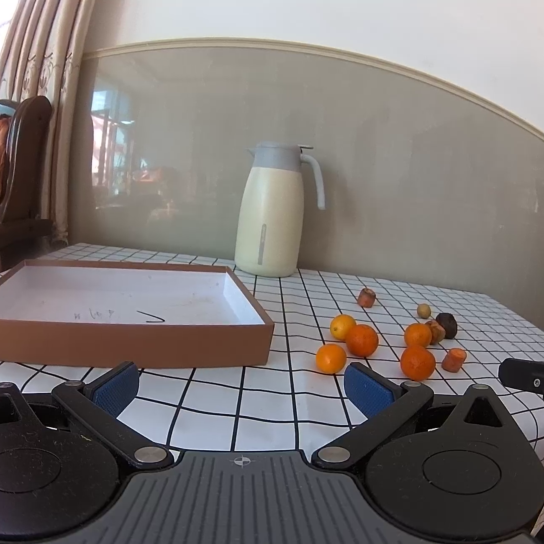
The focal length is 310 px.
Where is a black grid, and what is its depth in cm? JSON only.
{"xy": [226, 402], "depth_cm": 25.1}
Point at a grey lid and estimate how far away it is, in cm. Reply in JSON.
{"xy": [278, 157], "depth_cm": 56.3}
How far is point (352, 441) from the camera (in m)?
0.065
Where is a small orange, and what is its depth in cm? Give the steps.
Location: (332, 358)
Edges: (331, 344), (331, 375)
Span in pixels = 375 − 344 = 31 px
Actual span ≈ 3.2 cm
Depth = focal length × actual span ÷ span in pixels = 310 × 3.2 ÷ 31 = 32.0 cm
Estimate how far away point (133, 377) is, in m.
0.130
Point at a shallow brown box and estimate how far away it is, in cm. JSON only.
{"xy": [117, 312], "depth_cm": 38.2}
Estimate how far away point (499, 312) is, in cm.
55.5
